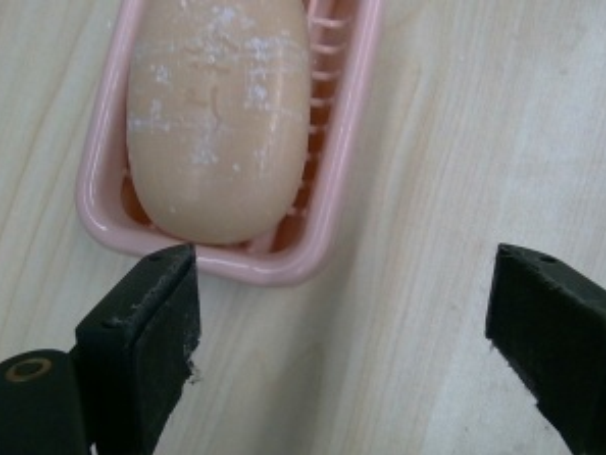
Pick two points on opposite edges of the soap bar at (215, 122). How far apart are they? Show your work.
Physical size ≈ 5.4 cm
Opposite edges: (127, 122), (307, 122)
Apparent size = 307 - 127 = 180 px
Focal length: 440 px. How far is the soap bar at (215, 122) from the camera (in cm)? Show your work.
Depth = focal length · physical size / apparent size = 440 · 5.4 / 180 = 13.2 cm
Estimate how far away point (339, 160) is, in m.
0.137
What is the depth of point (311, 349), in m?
0.168
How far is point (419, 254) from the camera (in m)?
0.167
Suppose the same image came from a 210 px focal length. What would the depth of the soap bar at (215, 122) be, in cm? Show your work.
Depth = focal length · physical size / apparent size = 210 · 5.4 / 180 = 6.3 cm
